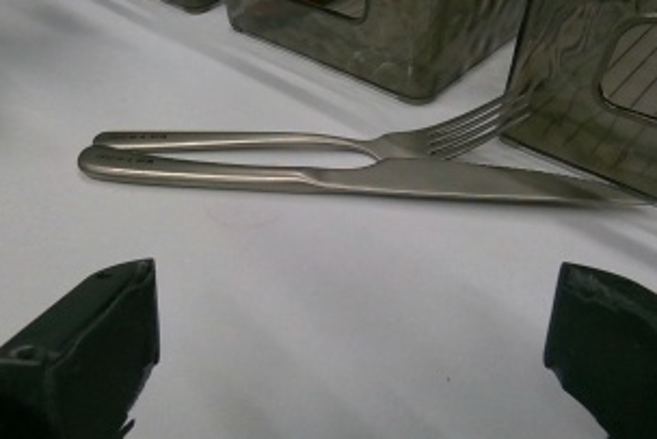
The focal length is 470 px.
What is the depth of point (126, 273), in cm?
8.5
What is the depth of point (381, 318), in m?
0.148
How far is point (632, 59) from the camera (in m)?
0.233
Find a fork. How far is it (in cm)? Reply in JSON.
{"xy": [444, 141], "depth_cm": 19.9}
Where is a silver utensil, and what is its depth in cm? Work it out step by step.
Location: (394, 176)
Edges: (78, 162), (609, 187)
Size in pixels = sqrt((609 - 78)^2 + (187 - 162)^2) = 532 px
Actual size: about 21.7 cm
Depth = focal length * actual size / size in pixels = 470 * 21.7 / 532 = 19.2 cm
